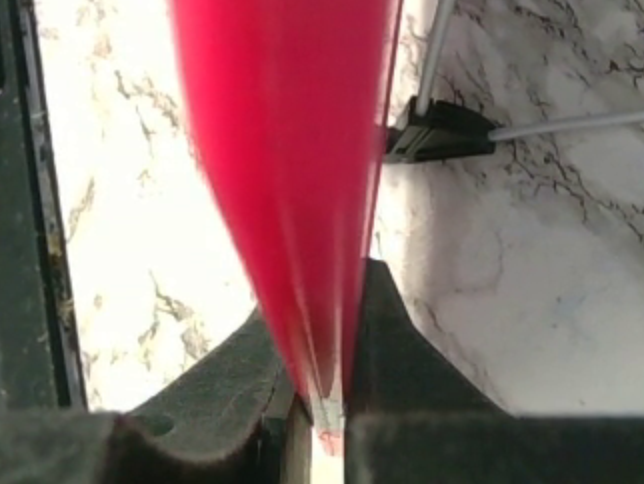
Where along the depth axis is pixel x=621, y=135, counting from the camera in cm? Number only. 28.5
How far away from the viewer does pixel x=525, y=149 sit in cm? Number only. 30.9
Quick sanity check: pixel x=643, y=49 more than 20 cm out from the camera? (Y/N) Y
